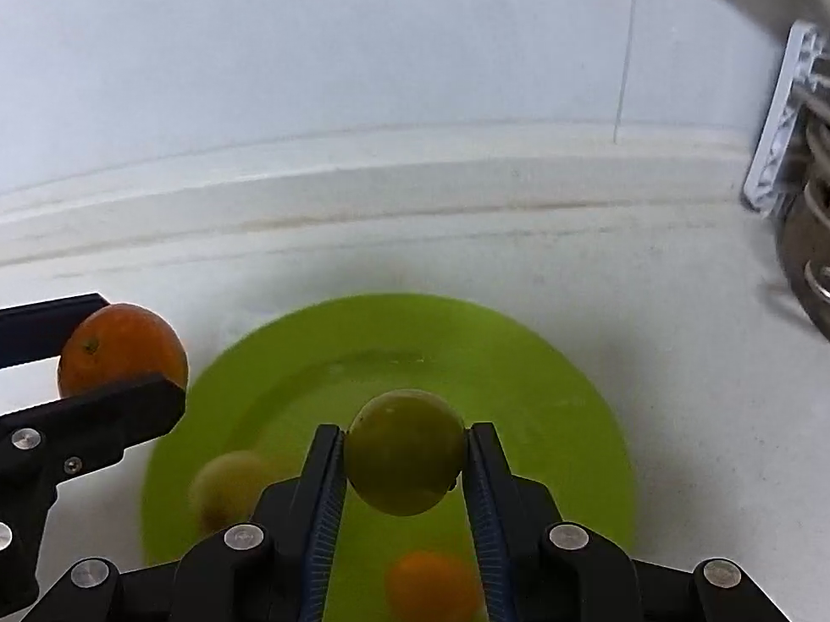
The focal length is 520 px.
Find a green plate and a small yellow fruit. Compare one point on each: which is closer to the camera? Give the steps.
Green plate: pixel (318, 363), depth: about 26.9 cm
Small yellow fruit: pixel (403, 443), depth: about 10.8 cm
Compare the depths: 10.8 < 26.9
Answer: small yellow fruit
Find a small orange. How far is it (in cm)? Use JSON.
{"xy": [125, 340], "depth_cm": 13.0}
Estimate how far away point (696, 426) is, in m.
0.24
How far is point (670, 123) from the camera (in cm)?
33.7
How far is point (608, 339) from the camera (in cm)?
28.3
